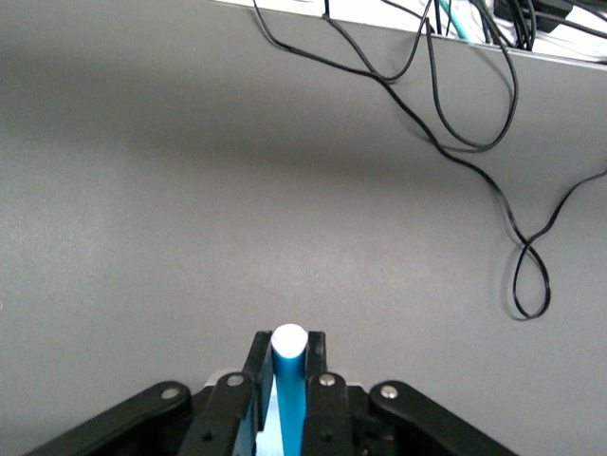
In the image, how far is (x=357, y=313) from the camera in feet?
1.077

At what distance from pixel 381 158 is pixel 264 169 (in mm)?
120

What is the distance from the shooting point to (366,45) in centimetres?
41.3

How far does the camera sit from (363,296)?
333mm

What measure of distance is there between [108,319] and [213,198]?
0.443ft

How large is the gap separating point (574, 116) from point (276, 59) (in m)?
0.349

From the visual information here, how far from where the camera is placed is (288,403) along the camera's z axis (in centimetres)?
15.0

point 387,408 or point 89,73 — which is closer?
point 387,408

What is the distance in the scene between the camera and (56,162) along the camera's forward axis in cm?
33.0

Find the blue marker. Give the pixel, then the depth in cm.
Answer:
(288, 391), 14.6 cm

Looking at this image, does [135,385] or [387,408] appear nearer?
[387,408]

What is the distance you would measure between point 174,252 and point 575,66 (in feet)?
1.676

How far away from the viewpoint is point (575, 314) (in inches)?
13.95

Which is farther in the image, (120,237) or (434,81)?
(434,81)

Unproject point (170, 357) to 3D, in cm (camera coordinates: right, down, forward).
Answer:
(-11.1, 10.5, 29.8)

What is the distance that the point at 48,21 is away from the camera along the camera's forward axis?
370 mm

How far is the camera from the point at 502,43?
43.6 centimetres

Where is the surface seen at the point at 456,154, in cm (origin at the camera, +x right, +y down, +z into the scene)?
(16.0, -7.9, 38.8)
